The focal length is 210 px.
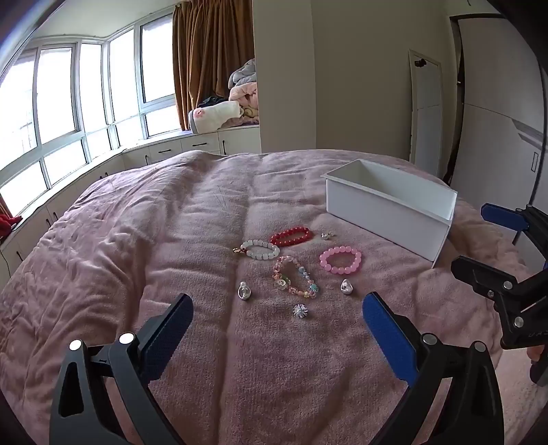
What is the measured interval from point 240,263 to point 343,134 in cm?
136.4

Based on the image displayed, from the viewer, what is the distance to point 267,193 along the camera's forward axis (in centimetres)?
55.7

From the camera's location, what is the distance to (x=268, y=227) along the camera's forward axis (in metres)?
0.431

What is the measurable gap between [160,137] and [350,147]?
1.839m

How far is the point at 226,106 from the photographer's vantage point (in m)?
1.423

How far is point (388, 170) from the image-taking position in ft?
1.495

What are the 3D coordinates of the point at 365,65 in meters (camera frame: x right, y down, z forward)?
(0.631, -1.208, 1.016)

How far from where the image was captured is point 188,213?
0.461 meters

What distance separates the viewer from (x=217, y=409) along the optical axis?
0.167 metres

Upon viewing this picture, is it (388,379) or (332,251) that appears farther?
(332,251)

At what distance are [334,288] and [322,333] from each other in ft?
0.267

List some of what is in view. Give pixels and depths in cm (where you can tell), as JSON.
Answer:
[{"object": "pink bed", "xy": [171, 240], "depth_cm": 37.9}, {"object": "bracelets", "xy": [290, 236]}, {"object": "white box", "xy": [386, 205], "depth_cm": 35.1}, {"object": "pink blanket", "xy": [137, 240], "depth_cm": 36.9}]

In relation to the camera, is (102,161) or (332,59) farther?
(102,161)

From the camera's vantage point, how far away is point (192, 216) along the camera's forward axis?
0.447 metres

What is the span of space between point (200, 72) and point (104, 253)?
2056 millimetres

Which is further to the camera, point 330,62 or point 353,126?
point 353,126

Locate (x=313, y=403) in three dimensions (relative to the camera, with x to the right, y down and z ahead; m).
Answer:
(0.041, 0.184, 0.175)

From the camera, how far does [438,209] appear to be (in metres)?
0.392
